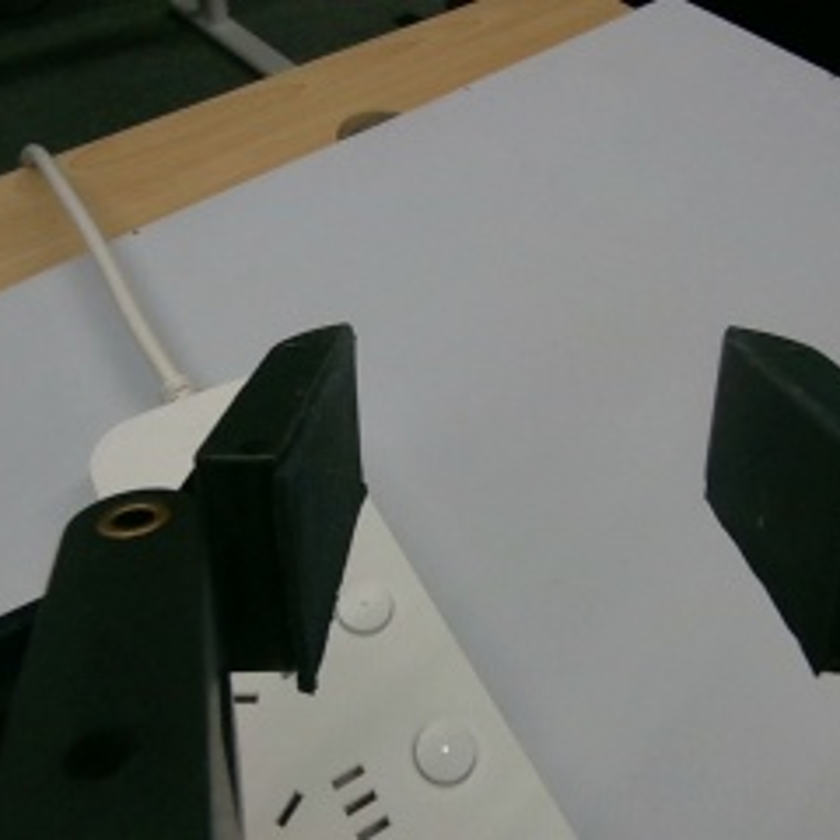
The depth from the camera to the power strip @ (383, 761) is 0.18 m.
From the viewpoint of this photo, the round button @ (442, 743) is 0.18 m away.
